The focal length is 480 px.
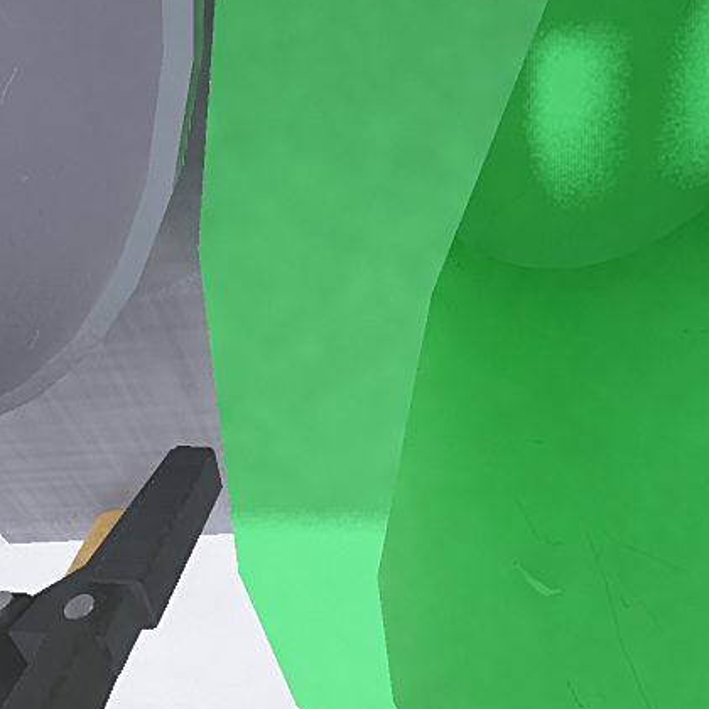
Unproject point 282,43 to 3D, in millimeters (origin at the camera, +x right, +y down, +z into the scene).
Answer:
(-1, -3, 5)

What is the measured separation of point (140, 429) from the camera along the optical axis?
160 millimetres

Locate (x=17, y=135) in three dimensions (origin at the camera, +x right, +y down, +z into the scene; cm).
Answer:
(-6.8, -4.4, 10.2)

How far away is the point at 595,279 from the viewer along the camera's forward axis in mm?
107

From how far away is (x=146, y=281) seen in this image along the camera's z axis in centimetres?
12.8

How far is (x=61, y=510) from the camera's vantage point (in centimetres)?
18.7

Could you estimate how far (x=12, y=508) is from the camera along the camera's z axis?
18.8cm

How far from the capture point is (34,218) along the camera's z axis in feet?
0.333

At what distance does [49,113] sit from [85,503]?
5.53 inches

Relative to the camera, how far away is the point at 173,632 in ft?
0.791

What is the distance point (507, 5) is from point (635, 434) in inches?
3.00

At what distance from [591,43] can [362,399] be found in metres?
0.109

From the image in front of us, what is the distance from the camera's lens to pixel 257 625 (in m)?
0.233

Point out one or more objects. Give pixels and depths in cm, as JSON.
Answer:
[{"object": "mug", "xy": [564, 348], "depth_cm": 8.6}]
